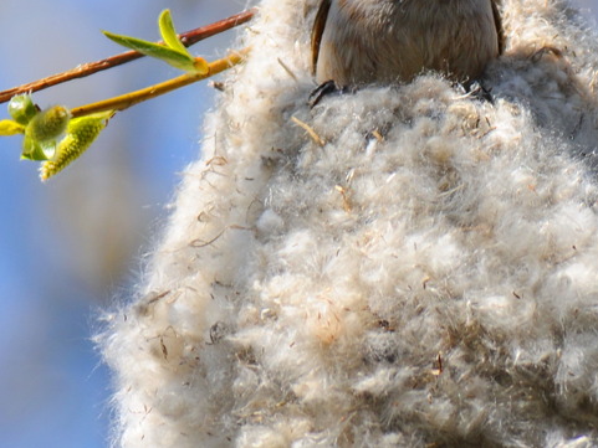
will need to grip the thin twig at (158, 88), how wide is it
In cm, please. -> 0.3 cm
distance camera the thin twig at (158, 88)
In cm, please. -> 34.8 cm
